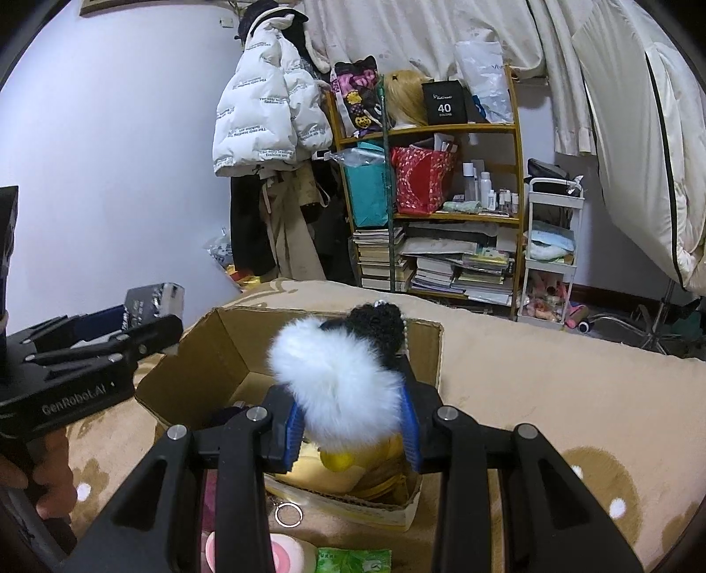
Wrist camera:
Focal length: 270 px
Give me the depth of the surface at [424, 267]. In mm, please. 1061 millimeters, roughly.
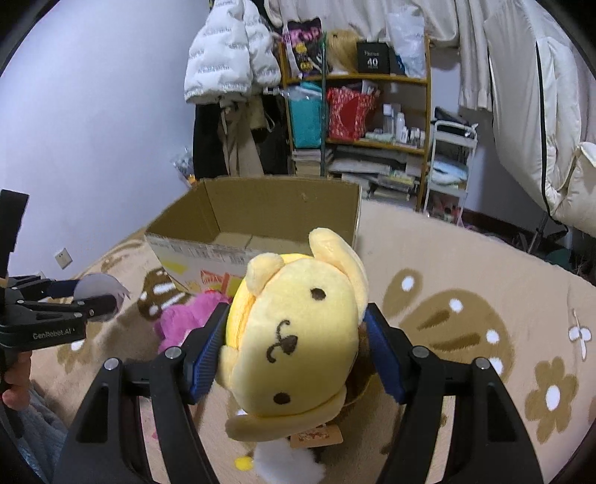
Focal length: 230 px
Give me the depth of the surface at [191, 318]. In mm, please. 230 millimeters, roughly.
